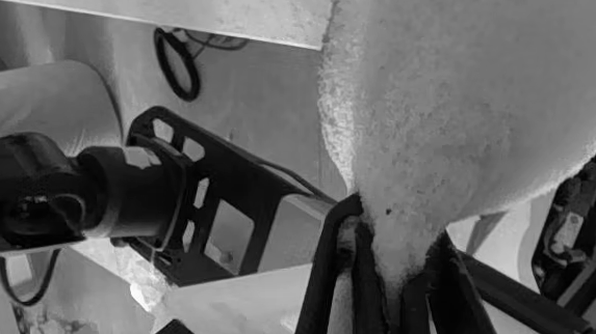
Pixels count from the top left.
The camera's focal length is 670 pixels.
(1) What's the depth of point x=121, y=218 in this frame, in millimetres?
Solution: 612 mm.
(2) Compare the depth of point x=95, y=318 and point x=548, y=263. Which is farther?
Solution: Point x=95, y=318.
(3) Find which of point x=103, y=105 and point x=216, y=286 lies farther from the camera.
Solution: Point x=103, y=105.
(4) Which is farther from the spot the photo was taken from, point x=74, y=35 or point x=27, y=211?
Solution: Point x=74, y=35.
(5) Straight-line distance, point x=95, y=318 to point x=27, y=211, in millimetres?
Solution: 2887 mm.
